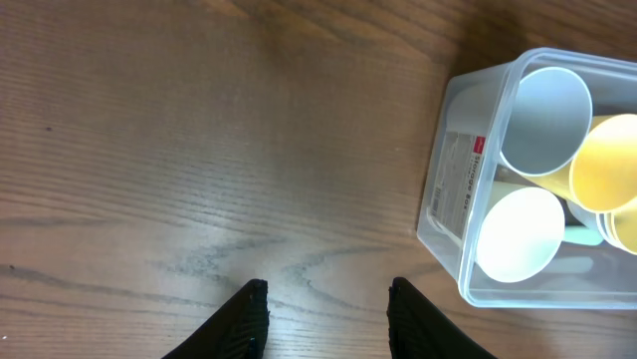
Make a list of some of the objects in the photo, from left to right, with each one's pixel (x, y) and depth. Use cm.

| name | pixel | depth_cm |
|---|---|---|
| white cup | [523, 229] | 24.6 |
| white cup | [550, 120] | 25.1 |
| mint green plastic object | [578, 235] | 34.3 |
| yellow cup | [602, 176] | 25.7 |
| clear plastic bin | [603, 276] | 39.2 |

